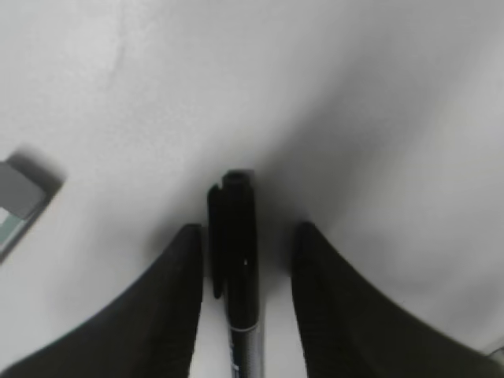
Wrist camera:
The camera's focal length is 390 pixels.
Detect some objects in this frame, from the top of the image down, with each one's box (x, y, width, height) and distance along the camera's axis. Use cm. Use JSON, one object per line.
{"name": "gray rectangular object", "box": [0, 162, 46, 58], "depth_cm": 10.0}
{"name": "black pen", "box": [208, 171, 54, 207], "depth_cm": 10.7}

